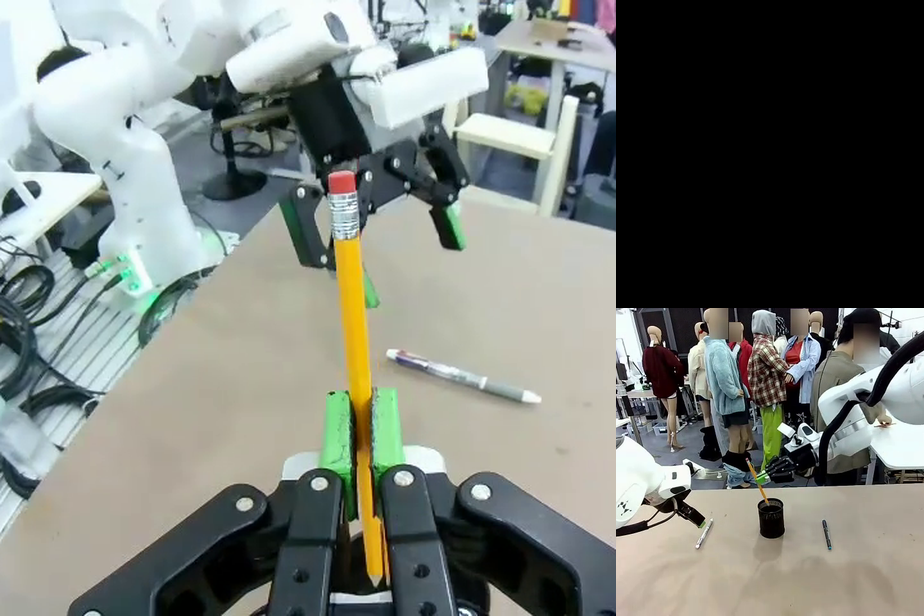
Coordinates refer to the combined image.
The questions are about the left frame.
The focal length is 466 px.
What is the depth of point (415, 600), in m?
0.068
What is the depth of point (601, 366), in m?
0.402
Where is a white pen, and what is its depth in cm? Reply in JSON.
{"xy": [459, 375], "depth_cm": 39.4}
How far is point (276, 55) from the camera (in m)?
0.225
